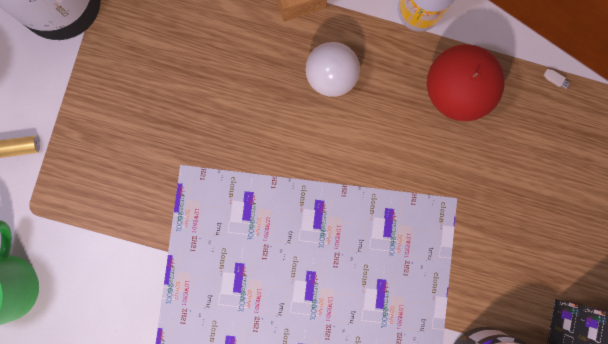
### i need the depth for the battery near column 4, row 148
[A] 132 cm [B] 46 cm [C] 78 cm [D] 222 cm
[C] 78 cm

### How much further from the camera does the point at column 570, row 45 appear to be than the plug near column 556, row 78?
[A] 178 cm [B] 82 cm
[B] 82 cm

### how far is the point at column 542, row 188 from the battery near column 4, row 148 in real life
[A] 246 cm [B] 118 cm [C] 57 cm
[C] 57 cm

### So is the point at column 219, row 172 further from the camera than 110 cm, would you say?
[A] No [B] Yes
[A] No

### For this image, determine the depth of the point at column 428, row 57.
[A] 81 cm [B] 35 cm [C] 124 cm [D] 53 cm
[A] 81 cm

### Depth estimate for the point at column 542, row 188, please.
[A] 8 cm [B] 17 cm [C] 81 cm [D] 37 cm
[C] 81 cm

### Please report the distance between the lens and the point at column 106, row 232.
[A] 79 cm [B] 152 cm
[A] 79 cm

